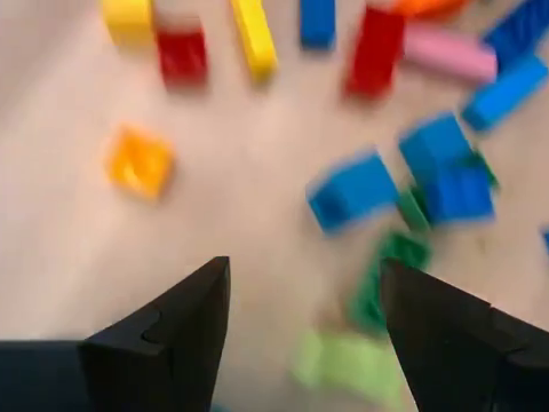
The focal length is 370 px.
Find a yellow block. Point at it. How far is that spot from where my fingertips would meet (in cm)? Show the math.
Where the fingertips would meet: at (296, 274), depth ≈ 11.0 cm
Yellow block: at (252, 23), depth ≈ 24.7 cm
Forward = object depth − fingertip depth = 24.7 − 11.0 = 13.7 cm
Right of the fingertips ≈ -1.7 cm
Down from the fingertips ≈ -14.4 cm
Straight-line distance = √(forward² + right² + down²) = √(13.7² + (-1.7)² + (-14.4)²) = 19.9 cm
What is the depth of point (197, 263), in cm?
23.9
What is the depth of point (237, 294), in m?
0.24
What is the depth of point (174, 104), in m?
0.26
